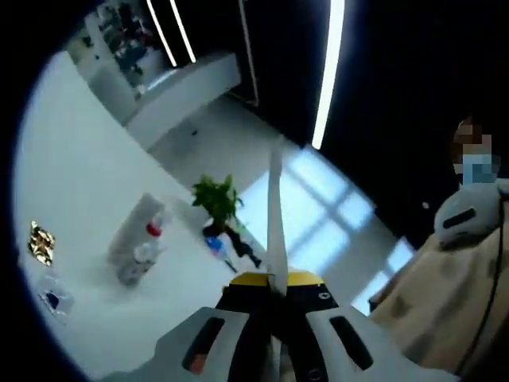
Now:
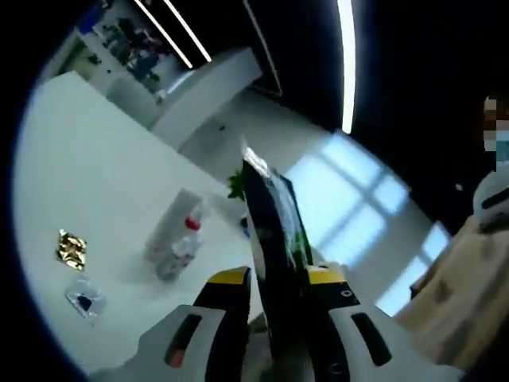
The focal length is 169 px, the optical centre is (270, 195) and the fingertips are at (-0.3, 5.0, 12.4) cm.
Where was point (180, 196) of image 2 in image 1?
[144, 201]
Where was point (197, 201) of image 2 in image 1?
[159, 207]
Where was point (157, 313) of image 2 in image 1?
[121, 317]
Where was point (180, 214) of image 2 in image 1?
[143, 219]
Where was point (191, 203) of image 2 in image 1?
[153, 208]
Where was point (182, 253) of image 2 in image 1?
[143, 259]
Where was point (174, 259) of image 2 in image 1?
[135, 264]
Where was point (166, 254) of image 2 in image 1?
[128, 259]
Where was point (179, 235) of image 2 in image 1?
[141, 240]
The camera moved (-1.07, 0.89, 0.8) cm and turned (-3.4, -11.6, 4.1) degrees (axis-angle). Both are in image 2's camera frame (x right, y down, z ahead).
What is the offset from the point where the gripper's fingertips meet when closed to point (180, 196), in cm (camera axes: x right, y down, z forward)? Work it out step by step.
In image 1: (144, 201)
Lens distortion: too large to triangulate
Depth by eye ~ 26.3 cm
Right of the camera ~ -15.4 cm
Down from the camera ~ 0.2 cm
Offset = (right, down, depth) - fingertips = (-15.4, 0.2, 26.3) - (-0.3, 5.0, 12.4) = (-15.1, -4.8, 13.9) cm
If I closed now, would that point be between the fingertips? no
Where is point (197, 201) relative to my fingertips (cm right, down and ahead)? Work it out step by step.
In image 1: (159, 207)
Lens distortion: too large to triangulate
Depth by eye ~ 30.1 cm
Right of the camera ~ -13.8 cm
Down from the camera ~ 1.1 cm
Offset = (right, down, depth) - fingertips = (-13.8, 1.1, 30.1) - (-0.3, 5.0, 12.4) = (-13.5, -3.9, 17.7) cm
If I closed now, would that point be between the fingertips? no
